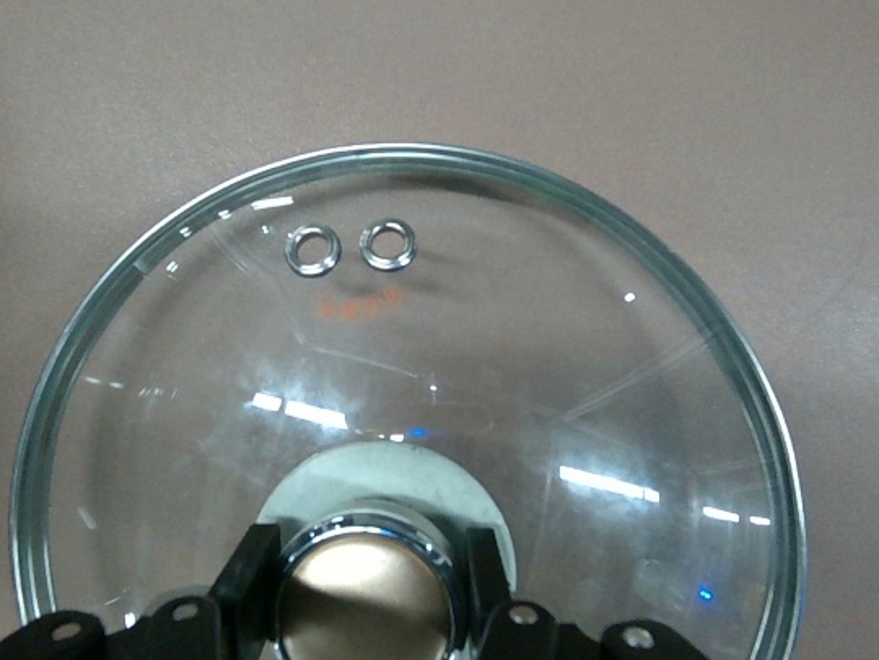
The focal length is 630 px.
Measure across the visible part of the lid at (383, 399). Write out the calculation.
Physical span ≈ 21.4 cm
Endpoints: (48, 362), (789, 445)
Span in pixels = √((789 − 48)² + (445 − 362)²) = 746 px
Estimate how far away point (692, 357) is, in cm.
20.2
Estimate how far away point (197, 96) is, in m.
0.22
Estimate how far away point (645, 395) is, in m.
0.20
